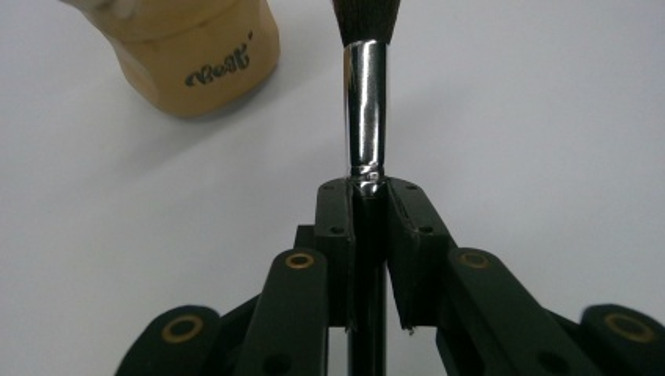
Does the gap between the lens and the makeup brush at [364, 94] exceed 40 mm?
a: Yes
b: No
a
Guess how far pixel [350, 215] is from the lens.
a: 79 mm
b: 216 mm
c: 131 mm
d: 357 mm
a
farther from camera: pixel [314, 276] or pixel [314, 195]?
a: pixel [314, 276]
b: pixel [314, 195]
b
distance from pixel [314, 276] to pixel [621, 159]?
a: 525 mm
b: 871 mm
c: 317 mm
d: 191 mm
d
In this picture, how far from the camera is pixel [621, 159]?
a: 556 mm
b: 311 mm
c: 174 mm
c
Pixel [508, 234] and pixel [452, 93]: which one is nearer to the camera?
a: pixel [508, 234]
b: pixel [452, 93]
a
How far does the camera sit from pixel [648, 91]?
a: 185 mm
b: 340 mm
a
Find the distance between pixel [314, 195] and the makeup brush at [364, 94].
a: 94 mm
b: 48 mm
a
